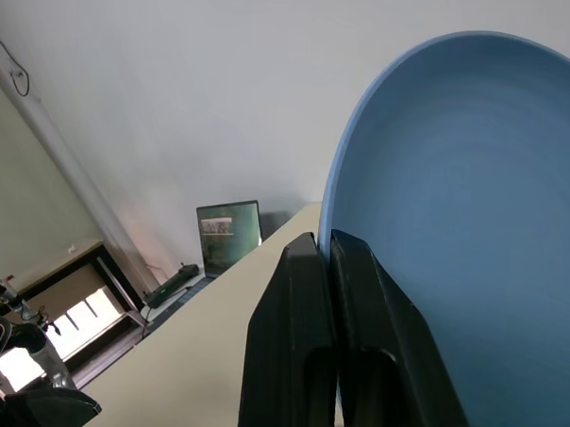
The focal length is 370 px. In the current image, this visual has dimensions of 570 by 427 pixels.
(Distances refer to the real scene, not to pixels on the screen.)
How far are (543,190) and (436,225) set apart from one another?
5.5 cm

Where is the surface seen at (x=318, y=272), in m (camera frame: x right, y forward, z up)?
(0.007, 0.076, -0.012)

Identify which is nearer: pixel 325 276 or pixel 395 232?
pixel 325 276

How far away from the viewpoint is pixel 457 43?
129 millimetres

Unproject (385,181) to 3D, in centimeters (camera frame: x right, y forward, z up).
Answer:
(3.4, 12.5, 1.1)

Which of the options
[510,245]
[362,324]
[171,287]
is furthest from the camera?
[171,287]

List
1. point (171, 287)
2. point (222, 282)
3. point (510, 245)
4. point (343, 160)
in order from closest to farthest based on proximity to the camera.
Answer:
point (343, 160), point (510, 245), point (222, 282), point (171, 287)

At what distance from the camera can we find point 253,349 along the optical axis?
6.5 centimetres

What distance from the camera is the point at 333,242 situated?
0.286ft

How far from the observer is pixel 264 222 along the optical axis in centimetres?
101.5

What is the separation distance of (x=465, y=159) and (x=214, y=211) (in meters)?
0.923

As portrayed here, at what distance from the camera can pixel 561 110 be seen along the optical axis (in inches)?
5.89

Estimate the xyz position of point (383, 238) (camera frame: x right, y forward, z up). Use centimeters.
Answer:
(3.2, 12.2, -0.8)

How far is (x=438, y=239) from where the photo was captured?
5.11 inches

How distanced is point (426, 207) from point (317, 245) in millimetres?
59

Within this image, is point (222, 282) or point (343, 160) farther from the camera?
point (222, 282)

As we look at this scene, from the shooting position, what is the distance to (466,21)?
45.7 centimetres

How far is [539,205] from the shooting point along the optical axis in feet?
0.483

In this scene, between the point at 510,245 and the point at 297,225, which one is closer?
the point at 510,245

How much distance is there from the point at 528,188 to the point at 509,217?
17mm

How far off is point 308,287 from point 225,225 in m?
0.934

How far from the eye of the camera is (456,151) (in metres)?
0.139
